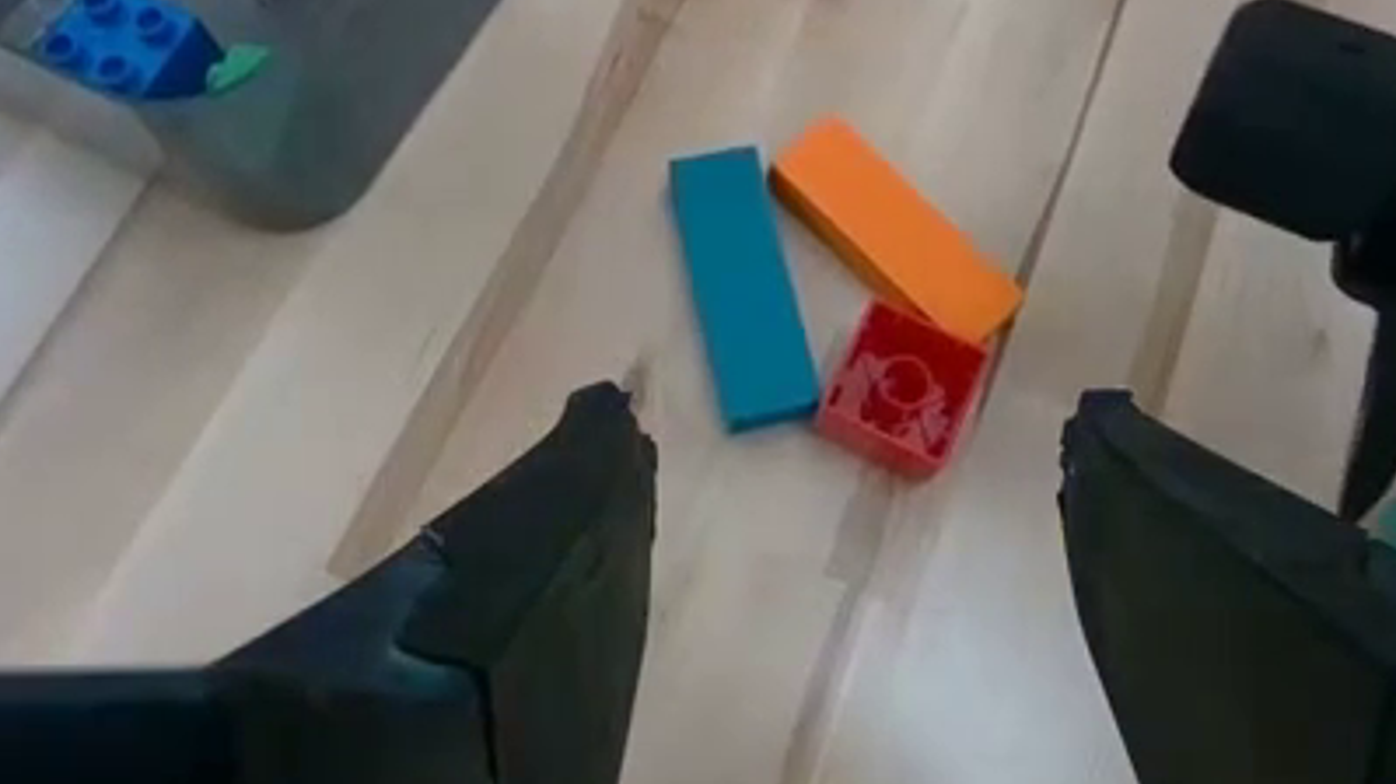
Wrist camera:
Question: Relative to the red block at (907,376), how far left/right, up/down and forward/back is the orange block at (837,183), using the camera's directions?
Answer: 0.016 meters left; 0.048 meters up; 0.023 meters forward

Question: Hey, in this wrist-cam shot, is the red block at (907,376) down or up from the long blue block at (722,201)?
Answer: down

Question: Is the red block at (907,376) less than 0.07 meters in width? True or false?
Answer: true

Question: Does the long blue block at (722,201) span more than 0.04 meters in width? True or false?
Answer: false

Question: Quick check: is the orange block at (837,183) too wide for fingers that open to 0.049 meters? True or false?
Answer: false

